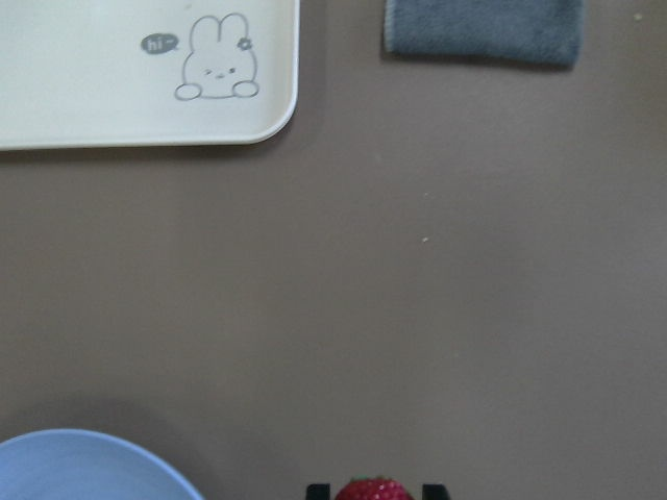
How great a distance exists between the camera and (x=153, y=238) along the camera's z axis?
1.078 feet

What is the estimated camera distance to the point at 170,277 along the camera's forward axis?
1.060 feet

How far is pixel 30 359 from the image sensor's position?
329 millimetres

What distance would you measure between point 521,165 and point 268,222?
165 millimetres

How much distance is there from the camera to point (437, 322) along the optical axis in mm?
296

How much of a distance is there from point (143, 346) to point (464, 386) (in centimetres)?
20.8

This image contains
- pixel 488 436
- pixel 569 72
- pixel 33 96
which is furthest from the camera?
pixel 33 96

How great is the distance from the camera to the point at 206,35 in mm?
342

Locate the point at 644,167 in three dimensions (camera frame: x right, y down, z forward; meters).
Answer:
(0.187, -0.049, 0.291)

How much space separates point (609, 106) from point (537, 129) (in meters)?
0.045

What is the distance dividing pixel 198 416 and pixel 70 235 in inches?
6.10

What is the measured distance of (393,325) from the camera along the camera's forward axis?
11.79 inches

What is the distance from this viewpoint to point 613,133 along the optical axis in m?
0.296

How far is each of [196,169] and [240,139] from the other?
0.039m

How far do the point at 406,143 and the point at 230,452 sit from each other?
0.227 m

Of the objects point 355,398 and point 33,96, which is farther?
point 33,96

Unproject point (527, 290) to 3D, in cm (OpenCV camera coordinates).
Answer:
(11.7, 2.5, 29.1)

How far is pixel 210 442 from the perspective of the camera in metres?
0.305

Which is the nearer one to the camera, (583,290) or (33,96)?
(583,290)

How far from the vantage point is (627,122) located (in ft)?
0.970

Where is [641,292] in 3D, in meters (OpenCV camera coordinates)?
(0.180, 0.026, 0.282)

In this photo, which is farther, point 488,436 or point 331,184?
point 331,184

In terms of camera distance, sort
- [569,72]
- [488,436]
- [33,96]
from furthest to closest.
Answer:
1. [33,96]
2. [569,72]
3. [488,436]
